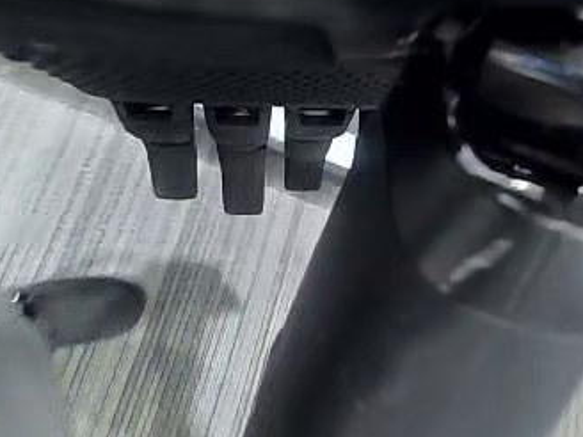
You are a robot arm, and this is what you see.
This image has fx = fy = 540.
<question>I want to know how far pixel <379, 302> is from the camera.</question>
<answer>Approx. 7.3 cm</answer>
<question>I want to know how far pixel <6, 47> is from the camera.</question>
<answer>Approx. 7.1 cm</answer>
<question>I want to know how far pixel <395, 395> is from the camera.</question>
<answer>Approx. 7.6 cm</answer>
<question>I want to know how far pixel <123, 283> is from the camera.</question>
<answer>Approx. 59.3 cm</answer>
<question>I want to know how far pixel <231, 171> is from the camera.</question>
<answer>Approx. 18.4 cm</answer>
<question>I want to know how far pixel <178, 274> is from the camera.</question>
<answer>Approx. 63.3 cm</answer>
